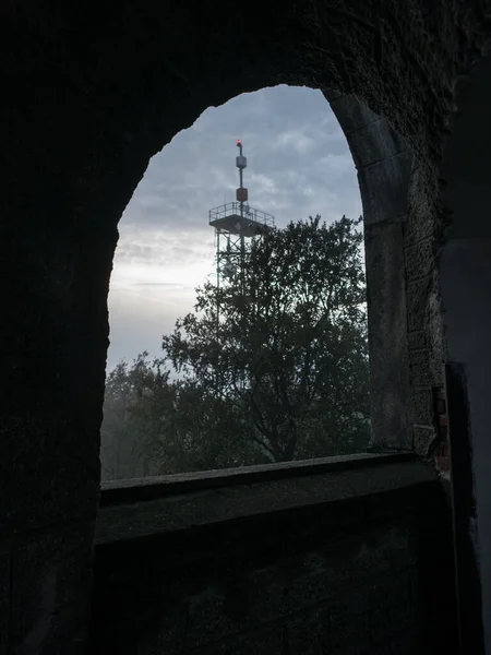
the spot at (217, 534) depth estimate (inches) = 75.5
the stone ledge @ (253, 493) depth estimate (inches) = 84.3
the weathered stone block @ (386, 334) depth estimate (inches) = 117.4
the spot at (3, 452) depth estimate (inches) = 63.2
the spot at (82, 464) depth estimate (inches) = 67.7
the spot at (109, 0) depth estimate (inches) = 69.3
